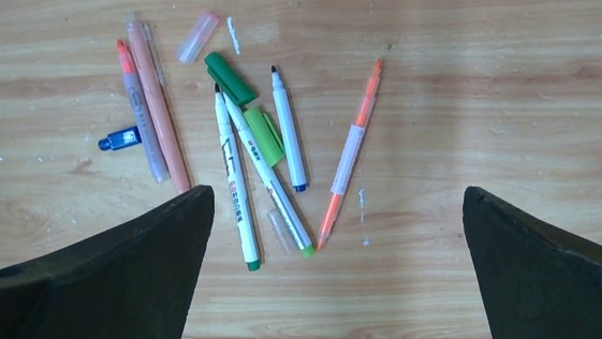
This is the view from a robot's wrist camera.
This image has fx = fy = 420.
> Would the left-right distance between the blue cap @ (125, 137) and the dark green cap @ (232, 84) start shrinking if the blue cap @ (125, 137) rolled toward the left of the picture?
no
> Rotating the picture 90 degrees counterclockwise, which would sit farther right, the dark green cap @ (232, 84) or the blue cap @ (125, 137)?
the blue cap
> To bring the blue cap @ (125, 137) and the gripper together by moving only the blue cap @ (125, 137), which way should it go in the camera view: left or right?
right
